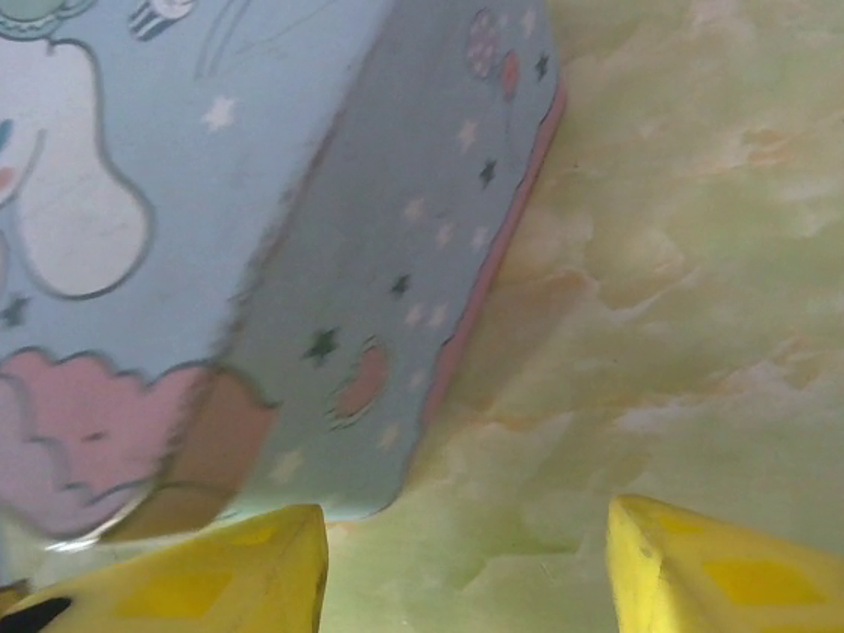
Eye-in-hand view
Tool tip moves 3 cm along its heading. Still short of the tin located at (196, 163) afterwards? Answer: No.
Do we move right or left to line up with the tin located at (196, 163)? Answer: left
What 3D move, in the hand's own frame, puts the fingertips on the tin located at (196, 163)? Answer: Left: 3.8 cm, up: 5.5 cm, forward: 1.4 cm.
